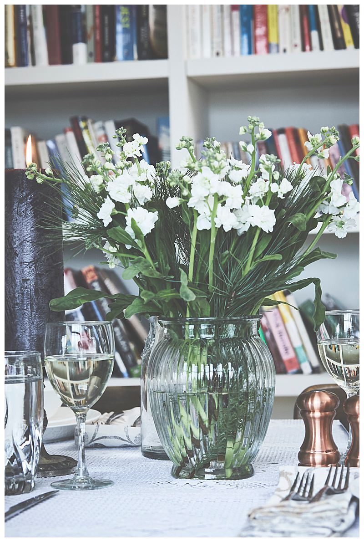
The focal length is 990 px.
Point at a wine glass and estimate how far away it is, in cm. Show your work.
Location: (80, 380)
Endpoints: (78, 323), (82, 488)
Span in pixels = √((82 − 78)² + (488 − 323)²) = 165 px
Physical span ≈ 18.7 cm
Distance = focal length × physical span / span in pixels = 990 × 18.7 / 165 = 112.2 cm
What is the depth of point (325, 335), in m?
1.240
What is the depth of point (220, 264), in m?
1.133
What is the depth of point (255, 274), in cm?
114.9
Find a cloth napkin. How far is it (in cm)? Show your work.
Location: (303, 511)
Endpoints: (240, 532), (357, 496)
Span in pixels = √((357 − 240)² + (532 − 496)²) = 122 px
Physical span ≈ 11.9 cm
Distance = focal length × physical span / span in pixels = 990 × 11.9 / 122 = 96.6 cm
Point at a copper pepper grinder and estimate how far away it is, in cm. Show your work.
Location: (318, 428)
Endpoints: (318, 390), (318, 466)
Span in pixels = 466 − 390 = 76 px
Physical span ≈ 8.8 cm
Distance = focal length × physical span / span in pixels = 990 × 8.8 / 76 = 114.6 cm
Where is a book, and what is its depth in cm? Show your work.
Location: (293, 333)
Endpoints: (278, 291), (308, 374)
Span in pixels = √((308 − 278)² + (374 − 291)²) = 88 px
Physical span ≈ 21.2 cm
Distance = focal length × physical span / span in pixels = 990 × 21.2 / 88 = 238.5 cm
